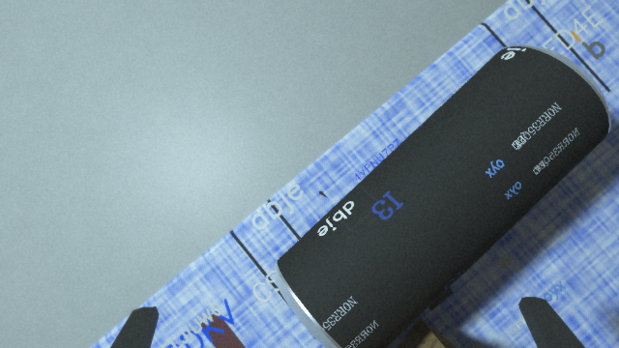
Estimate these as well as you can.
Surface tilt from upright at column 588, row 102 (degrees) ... 75
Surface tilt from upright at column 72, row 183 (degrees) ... 90
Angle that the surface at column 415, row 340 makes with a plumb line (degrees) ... 0
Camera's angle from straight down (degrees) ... 4
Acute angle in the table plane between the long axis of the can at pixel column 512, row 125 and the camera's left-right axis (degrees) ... 43
